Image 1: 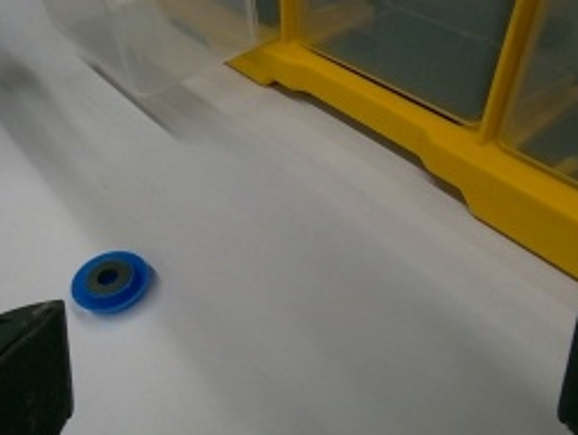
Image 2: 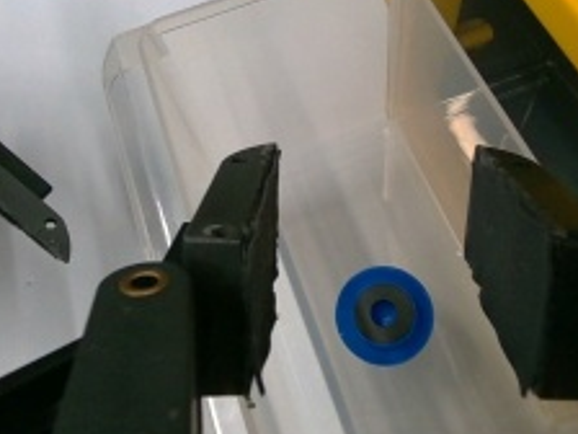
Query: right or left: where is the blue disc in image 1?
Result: left
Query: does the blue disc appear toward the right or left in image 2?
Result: right
